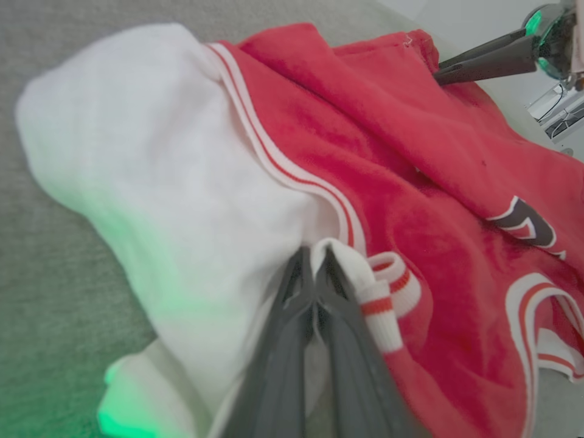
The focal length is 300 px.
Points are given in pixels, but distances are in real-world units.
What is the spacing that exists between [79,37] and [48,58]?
1.7cm

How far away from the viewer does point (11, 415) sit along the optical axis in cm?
6.8

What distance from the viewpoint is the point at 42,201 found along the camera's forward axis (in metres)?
0.09

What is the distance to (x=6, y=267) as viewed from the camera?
0.08 meters

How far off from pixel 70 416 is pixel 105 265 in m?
0.04

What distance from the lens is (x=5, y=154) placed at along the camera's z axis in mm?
88

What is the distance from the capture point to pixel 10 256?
0.08 meters

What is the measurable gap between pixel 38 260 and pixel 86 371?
0.104 ft

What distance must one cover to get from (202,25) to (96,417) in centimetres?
16.9

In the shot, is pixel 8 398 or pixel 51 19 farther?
pixel 51 19

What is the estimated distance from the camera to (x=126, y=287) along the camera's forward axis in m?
0.09

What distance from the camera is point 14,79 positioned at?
3.92 inches

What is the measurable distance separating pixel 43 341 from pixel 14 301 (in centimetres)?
1.2

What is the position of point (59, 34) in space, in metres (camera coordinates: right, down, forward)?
(-0.090, -0.071, 0.115)

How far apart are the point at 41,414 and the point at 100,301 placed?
27mm

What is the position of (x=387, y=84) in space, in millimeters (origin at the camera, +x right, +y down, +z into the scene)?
(64, -91, 195)

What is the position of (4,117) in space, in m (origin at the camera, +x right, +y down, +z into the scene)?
(-0.089, -0.031, 0.093)

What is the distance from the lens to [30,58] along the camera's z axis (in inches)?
4.15

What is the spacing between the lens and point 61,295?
80mm

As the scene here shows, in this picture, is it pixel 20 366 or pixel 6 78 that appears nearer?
pixel 20 366
